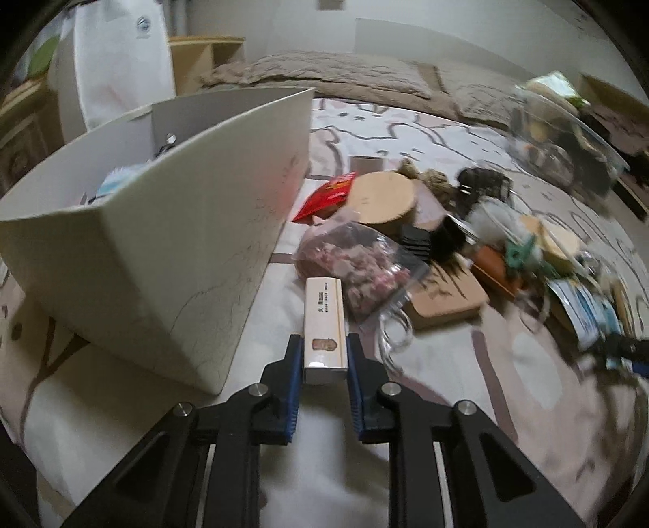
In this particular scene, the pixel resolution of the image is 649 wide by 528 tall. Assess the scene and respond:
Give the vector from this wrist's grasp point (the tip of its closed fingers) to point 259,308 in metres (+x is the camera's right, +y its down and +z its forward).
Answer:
(-0.041, -0.015, 0.032)

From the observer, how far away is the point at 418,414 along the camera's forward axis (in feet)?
0.202

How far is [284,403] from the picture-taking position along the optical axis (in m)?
0.072

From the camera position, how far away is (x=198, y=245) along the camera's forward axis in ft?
0.265

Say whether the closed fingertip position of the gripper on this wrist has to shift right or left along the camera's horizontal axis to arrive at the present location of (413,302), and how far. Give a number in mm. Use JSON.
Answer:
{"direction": "right", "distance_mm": 58}

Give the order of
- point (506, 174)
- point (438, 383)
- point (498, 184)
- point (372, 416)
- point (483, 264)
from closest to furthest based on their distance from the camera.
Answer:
point (372, 416), point (438, 383), point (483, 264), point (498, 184), point (506, 174)

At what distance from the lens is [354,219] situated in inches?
6.74

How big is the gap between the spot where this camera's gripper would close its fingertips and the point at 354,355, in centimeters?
3.5

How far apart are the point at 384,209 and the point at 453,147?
0.397 m

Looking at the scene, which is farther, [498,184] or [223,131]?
[498,184]

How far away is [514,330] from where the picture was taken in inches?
5.71

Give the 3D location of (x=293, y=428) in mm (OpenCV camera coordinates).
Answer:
(-9, 46, 67)

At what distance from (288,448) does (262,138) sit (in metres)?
0.161

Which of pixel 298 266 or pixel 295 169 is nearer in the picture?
pixel 298 266

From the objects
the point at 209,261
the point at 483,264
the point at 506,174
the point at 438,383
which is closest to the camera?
the point at 209,261

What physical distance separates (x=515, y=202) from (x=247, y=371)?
0.411 m

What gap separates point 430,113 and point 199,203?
89.1 centimetres

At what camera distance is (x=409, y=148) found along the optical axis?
386 mm

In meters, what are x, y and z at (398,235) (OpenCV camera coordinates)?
(0.055, -0.031, 0.171)

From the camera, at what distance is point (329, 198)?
0.212 m

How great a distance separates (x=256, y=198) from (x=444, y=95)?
951 millimetres

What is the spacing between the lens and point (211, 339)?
0.337 feet

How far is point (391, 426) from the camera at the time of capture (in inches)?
2.47

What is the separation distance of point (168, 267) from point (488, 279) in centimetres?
19.7

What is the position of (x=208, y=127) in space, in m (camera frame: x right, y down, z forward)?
(-0.162, -0.216, 0.282)

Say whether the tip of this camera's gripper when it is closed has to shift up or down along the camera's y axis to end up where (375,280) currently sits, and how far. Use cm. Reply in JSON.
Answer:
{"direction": "up", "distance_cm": 3.4}

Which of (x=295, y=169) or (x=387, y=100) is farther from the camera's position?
(x=387, y=100)
